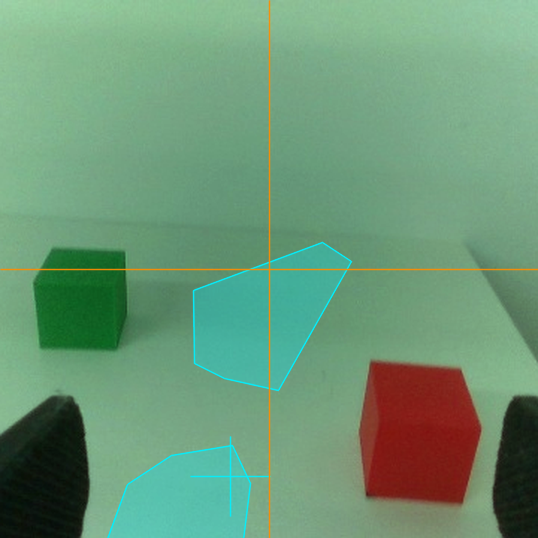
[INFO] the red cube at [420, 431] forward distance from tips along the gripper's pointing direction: 0.184 m.
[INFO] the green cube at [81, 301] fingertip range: 0.341 m.
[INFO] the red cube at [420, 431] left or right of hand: Right.
